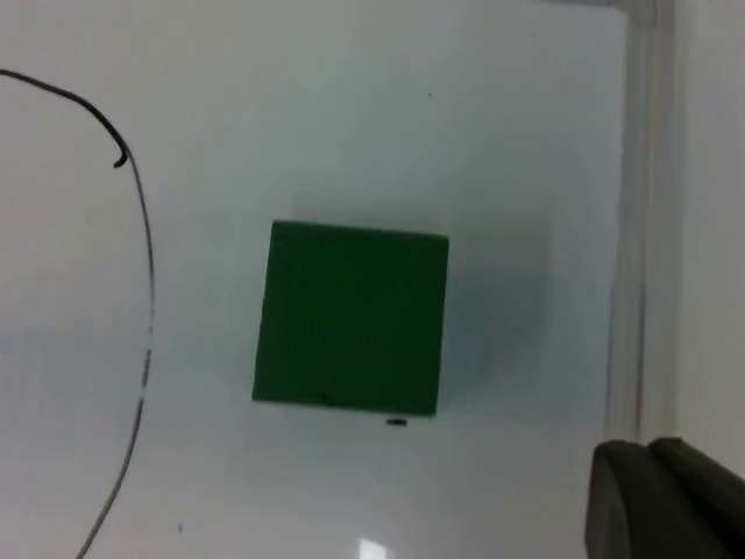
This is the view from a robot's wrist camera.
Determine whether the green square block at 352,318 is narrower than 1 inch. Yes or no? No
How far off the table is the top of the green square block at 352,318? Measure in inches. Approximately 2.1 inches
